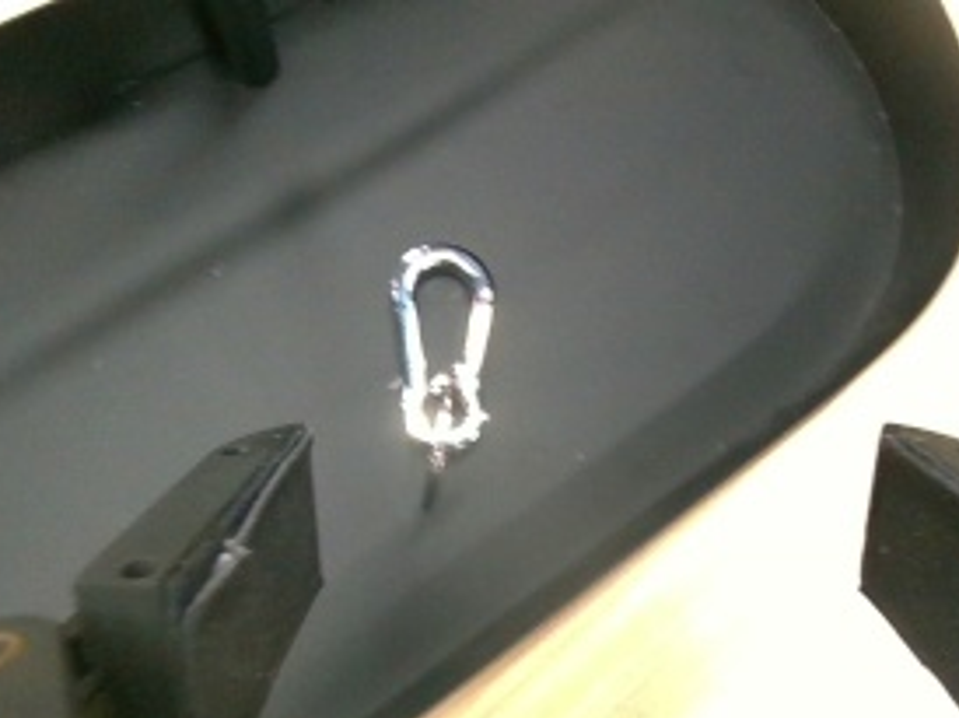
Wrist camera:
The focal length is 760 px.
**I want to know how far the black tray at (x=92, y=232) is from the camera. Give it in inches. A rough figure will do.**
The black tray at (x=92, y=232) sits about 7 inches away.

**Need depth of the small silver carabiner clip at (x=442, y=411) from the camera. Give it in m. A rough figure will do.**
Somewhere near 0.18 metres.

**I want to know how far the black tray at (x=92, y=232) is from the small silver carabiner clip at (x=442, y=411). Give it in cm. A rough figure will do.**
approx 9 centimetres

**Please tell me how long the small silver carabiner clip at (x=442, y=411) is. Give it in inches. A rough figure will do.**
About 2 inches.

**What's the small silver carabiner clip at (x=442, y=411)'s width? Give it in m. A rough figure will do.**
About 0.02 metres across.

